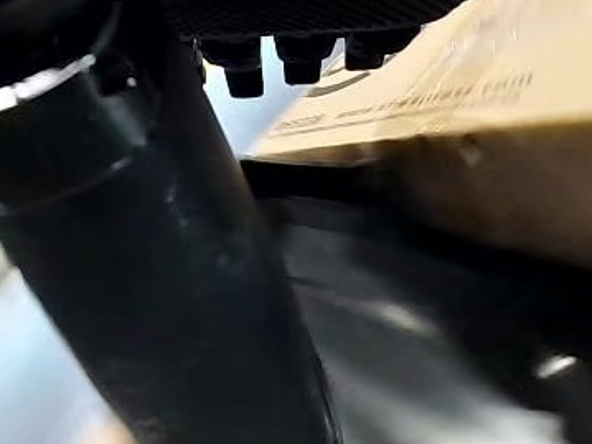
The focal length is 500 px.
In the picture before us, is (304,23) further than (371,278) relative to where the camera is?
No

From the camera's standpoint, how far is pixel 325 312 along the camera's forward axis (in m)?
0.154

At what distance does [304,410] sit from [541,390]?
57 millimetres

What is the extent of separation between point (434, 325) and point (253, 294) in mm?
76

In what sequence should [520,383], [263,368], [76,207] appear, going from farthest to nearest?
[520,383], [263,368], [76,207]

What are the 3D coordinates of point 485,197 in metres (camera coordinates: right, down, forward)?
(0.055, -0.007, 0.152)

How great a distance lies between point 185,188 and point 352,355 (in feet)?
0.315

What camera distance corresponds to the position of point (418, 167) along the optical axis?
0.161 metres

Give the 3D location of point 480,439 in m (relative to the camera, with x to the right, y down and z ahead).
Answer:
(0.040, 0.048, 0.114)

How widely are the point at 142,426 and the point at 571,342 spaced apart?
0.092 metres

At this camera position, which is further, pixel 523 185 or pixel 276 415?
pixel 523 185

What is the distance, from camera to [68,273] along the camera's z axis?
2.50 inches

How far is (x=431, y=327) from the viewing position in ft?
0.437

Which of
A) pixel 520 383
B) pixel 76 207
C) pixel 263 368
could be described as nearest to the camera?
pixel 76 207

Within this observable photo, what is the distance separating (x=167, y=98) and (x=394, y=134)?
11.5cm

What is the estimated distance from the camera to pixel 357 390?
0.438 ft

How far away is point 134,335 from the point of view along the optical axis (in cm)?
6.9

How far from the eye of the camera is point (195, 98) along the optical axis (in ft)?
0.219

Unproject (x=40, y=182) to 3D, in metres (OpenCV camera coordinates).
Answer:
(-0.030, -0.005, 0.057)

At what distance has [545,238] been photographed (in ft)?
0.469

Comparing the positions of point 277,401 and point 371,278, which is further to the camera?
point 371,278

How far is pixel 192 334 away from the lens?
0.071 meters

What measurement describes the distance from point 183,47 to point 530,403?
0.341 feet
